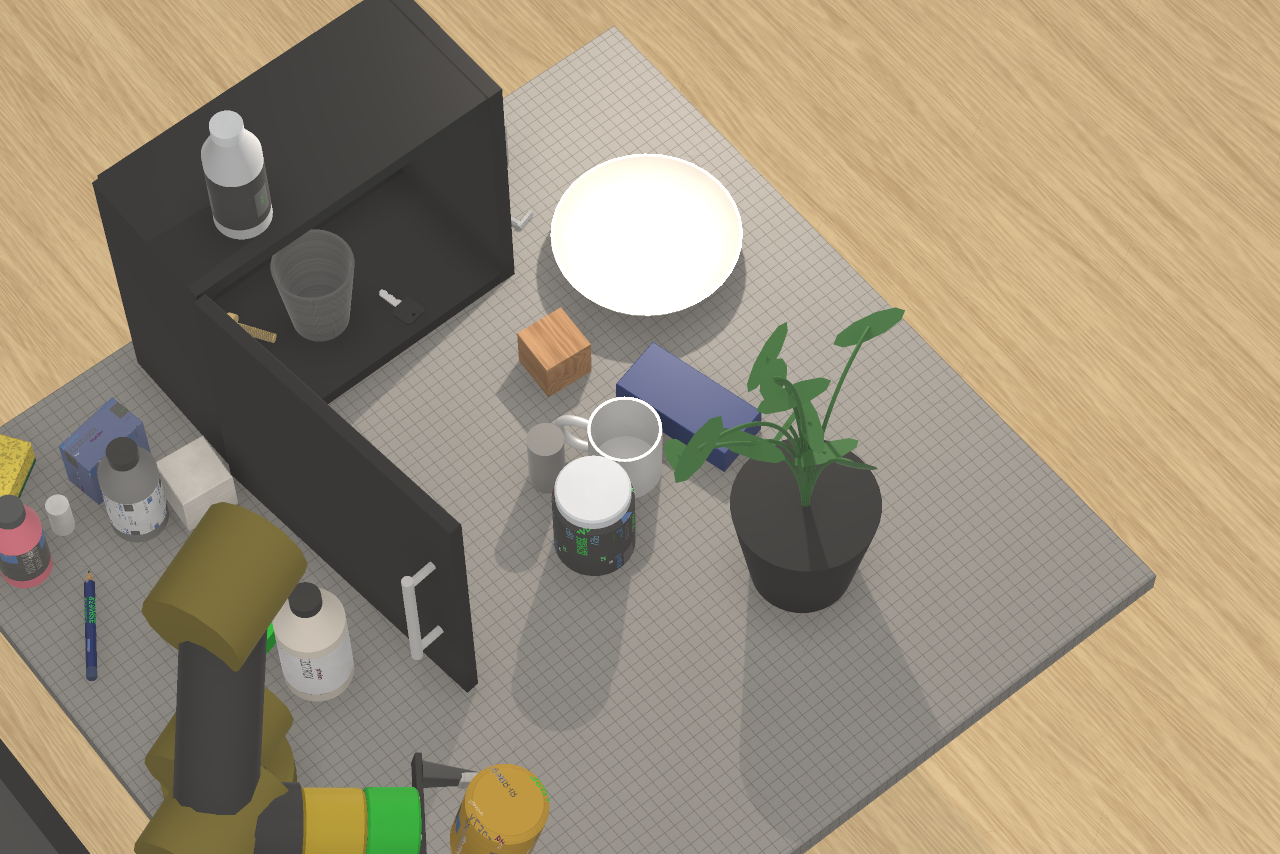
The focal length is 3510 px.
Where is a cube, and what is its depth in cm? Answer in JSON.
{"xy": [195, 481], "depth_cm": 333.5}
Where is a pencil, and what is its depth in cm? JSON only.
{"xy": [90, 628], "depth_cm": 330.8}
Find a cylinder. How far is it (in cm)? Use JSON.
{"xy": [60, 515], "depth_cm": 333.4}
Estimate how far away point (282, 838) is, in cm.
289.7
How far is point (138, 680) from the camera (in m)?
3.292
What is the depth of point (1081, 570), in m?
3.344
